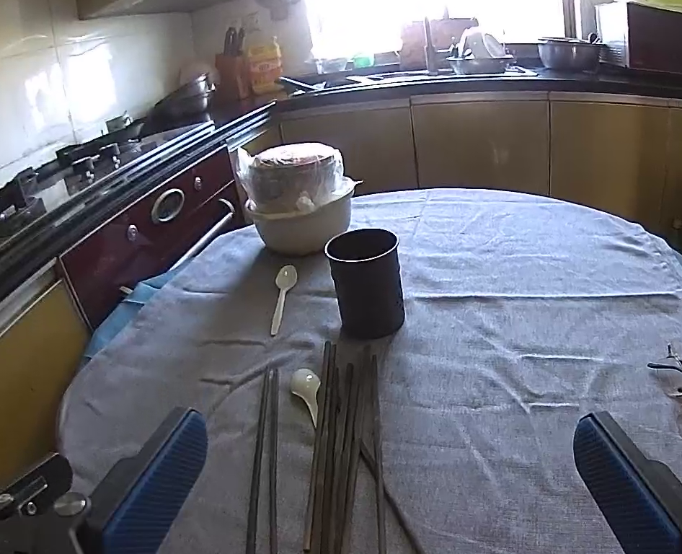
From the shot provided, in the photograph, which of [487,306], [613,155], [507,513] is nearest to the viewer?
[507,513]

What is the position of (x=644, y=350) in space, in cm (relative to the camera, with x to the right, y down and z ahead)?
(32.1, 7.9, 38.7)

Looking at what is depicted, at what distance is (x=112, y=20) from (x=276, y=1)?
2.371ft

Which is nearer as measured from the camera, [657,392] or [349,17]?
[657,392]

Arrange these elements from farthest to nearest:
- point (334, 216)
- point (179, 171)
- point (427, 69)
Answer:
point (427, 69)
point (179, 171)
point (334, 216)

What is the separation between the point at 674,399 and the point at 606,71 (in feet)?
4.57

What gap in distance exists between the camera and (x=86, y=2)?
1066 mm

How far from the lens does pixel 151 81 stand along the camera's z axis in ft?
4.98

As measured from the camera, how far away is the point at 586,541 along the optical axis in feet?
0.79

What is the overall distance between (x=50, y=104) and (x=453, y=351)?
1.33m

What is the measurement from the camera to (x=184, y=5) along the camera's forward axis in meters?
1.48

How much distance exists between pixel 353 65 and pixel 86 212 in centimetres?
149.2

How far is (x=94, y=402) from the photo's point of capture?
0.47m

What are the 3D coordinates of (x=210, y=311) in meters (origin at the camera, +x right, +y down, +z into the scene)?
(-0.187, 0.048, 0.611)

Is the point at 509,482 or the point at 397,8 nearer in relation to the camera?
the point at 509,482

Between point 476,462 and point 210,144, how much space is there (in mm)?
905

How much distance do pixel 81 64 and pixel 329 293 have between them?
4.094 feet

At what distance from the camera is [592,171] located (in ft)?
3.97

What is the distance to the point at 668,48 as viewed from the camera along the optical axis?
1065 millimetres

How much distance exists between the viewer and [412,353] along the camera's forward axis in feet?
1.52

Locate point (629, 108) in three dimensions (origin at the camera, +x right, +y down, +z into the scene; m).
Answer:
(0.871, -0.527, 1.078)

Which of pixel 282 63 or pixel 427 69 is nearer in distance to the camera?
pixel 427 69

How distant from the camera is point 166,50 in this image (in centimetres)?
158.8
